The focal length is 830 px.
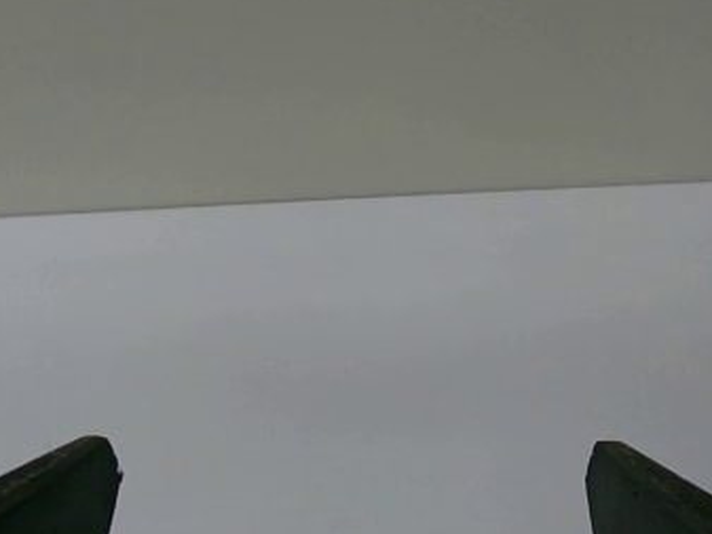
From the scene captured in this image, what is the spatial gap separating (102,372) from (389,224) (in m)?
0.194

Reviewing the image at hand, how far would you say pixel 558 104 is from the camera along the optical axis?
1.417ft

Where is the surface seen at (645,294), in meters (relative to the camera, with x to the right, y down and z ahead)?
(0.159, 0.015, 0.453)

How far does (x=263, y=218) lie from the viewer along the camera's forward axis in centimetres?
52.9

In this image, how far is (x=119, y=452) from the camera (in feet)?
1.541

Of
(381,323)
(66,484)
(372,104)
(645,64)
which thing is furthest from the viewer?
(381,323)

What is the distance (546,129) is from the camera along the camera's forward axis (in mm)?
450

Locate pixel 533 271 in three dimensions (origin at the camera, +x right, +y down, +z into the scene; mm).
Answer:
(101, 3, 474)

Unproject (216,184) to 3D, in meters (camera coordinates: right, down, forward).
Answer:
(-0.085, -0.049, 0.518)

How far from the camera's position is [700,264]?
455mm

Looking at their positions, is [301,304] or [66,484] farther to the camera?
[301,304]

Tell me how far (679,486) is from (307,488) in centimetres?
34.4

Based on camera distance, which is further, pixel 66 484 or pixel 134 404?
pixel 134 404

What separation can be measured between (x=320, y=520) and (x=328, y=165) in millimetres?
203

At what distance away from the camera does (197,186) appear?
1.713 feet

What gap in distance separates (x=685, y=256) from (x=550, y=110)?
4.47 inches

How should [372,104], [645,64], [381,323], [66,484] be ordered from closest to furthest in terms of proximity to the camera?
[66,484]
[645,64]
[372,104]
[381,323]

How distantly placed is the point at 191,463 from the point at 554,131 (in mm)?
269

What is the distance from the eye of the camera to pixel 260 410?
465 mm

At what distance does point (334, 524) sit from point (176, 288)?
0.182 m

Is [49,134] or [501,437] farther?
[49,134]

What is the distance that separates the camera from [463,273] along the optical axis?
48.2cm

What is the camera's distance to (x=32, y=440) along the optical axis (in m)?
0.485
